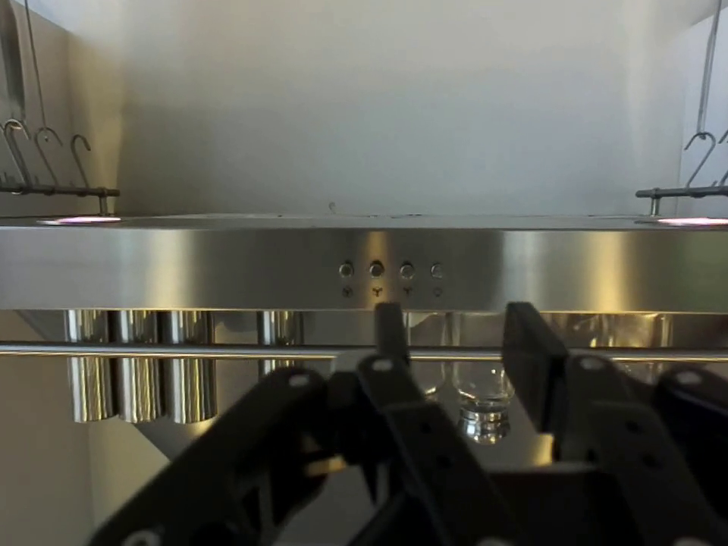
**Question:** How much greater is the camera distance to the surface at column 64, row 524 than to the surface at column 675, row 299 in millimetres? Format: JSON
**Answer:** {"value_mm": 421}

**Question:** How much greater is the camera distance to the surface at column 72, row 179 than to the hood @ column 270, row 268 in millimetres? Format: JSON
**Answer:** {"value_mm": 334}

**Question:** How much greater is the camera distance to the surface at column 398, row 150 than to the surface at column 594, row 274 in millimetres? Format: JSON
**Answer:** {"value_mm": 456}

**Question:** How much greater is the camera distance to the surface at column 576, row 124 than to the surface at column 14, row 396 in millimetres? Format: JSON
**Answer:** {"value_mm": 139}

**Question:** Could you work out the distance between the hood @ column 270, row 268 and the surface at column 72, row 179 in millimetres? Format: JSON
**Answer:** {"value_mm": 456}

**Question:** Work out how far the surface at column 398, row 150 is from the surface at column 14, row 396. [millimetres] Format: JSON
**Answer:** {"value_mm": 565}

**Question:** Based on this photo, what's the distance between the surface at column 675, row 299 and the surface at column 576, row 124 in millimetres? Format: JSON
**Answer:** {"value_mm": 512}

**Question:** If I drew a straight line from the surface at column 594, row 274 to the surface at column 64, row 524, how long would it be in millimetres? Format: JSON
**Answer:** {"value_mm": 761}

